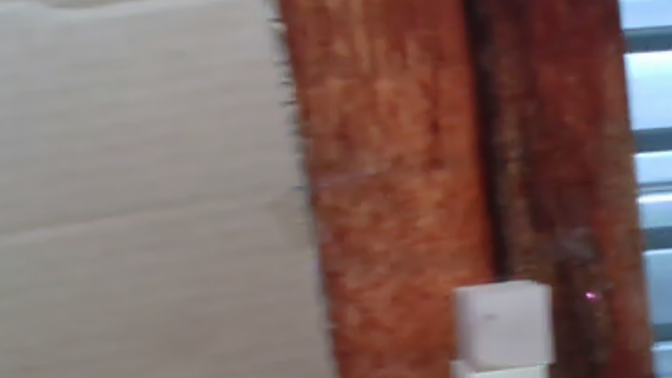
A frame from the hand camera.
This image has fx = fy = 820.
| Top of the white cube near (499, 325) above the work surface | 3.0 cm. |
